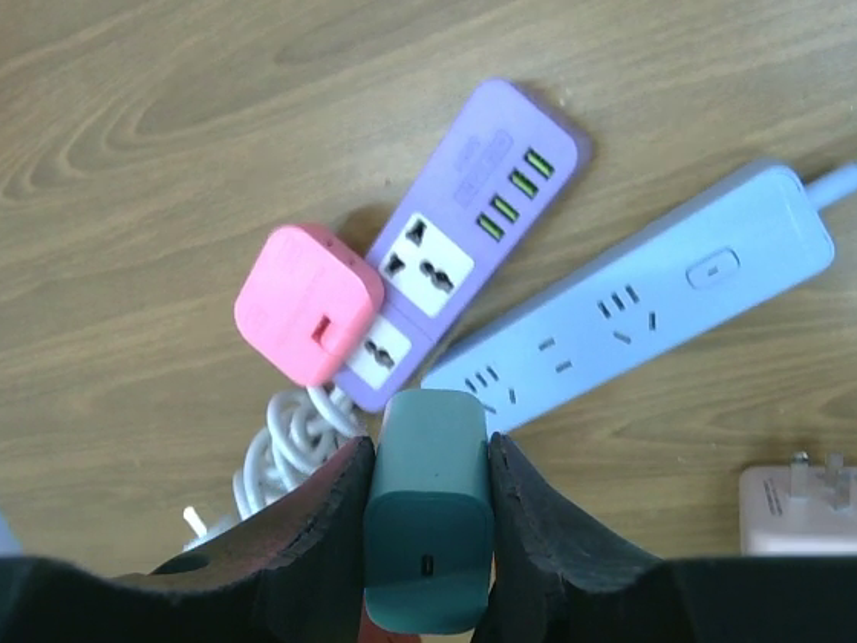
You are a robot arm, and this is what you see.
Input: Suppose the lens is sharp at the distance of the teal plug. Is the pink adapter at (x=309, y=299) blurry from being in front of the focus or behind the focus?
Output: Behind the focus
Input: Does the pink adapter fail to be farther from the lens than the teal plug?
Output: No
